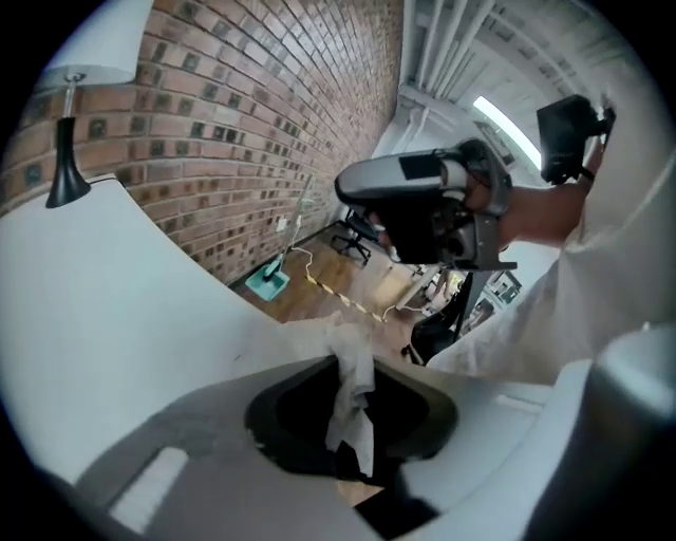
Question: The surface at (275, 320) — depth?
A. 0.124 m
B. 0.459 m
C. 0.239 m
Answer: A.

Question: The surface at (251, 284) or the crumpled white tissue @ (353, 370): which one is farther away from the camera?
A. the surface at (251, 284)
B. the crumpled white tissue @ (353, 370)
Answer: A.

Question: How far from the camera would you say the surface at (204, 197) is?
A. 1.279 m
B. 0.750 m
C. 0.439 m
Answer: C.

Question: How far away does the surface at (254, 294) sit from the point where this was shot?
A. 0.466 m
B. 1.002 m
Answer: B.

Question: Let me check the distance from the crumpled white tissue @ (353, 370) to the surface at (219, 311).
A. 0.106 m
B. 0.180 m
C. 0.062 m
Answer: A.

